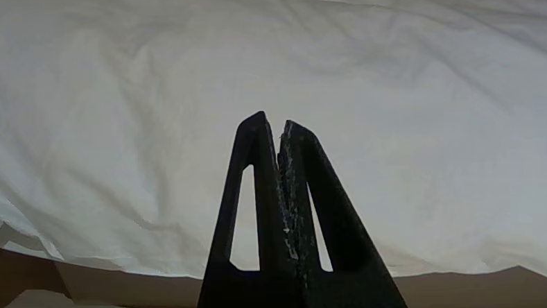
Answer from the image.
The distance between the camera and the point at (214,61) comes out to 0.429 m.
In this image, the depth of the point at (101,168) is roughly 0.430 m.
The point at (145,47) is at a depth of 0.433 m.
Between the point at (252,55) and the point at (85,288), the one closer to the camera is the point at (252,55).
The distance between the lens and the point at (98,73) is 0.424 m.
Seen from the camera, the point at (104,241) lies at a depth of 0.461 m.
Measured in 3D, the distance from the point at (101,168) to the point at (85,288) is 0.438 m.
